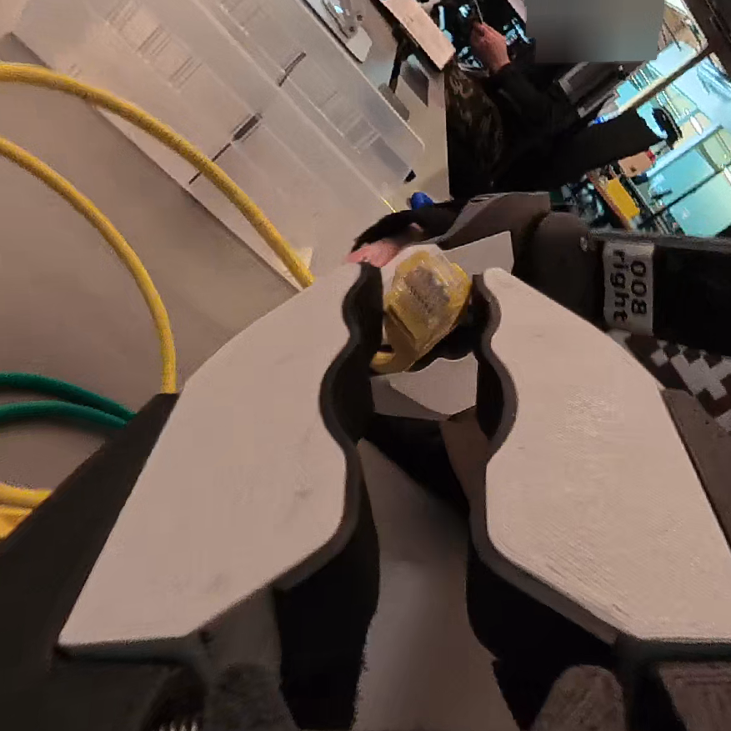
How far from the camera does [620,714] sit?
0.058 metres

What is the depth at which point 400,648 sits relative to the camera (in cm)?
37.7

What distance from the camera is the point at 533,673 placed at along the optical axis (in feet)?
0.244

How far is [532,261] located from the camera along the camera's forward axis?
262 millimetres

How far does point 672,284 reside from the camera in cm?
25.7

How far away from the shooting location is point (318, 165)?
436 millimetres

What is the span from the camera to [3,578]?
0.076m
